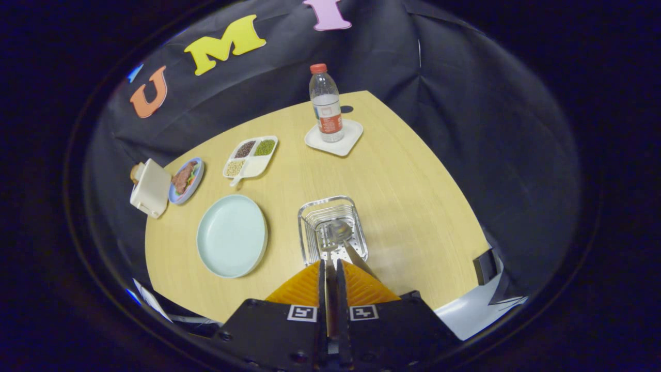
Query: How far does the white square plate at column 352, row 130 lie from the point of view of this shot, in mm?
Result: 429 mm
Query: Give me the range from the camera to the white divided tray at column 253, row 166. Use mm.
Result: 401 mm
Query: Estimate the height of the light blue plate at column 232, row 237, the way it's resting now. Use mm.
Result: 22 mm
